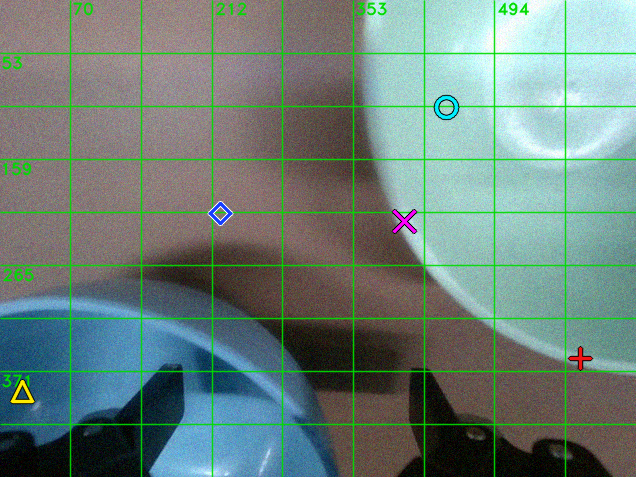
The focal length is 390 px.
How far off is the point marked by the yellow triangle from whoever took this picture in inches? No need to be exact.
5 inches
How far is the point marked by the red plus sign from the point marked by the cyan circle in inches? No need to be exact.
3 inches
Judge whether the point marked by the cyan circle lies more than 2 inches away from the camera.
yes
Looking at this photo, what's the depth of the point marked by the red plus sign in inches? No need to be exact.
3 inches
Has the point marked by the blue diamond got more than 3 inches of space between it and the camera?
yes
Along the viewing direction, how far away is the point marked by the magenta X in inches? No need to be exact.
3 inches
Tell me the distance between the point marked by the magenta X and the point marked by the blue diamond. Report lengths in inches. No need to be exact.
3 inches
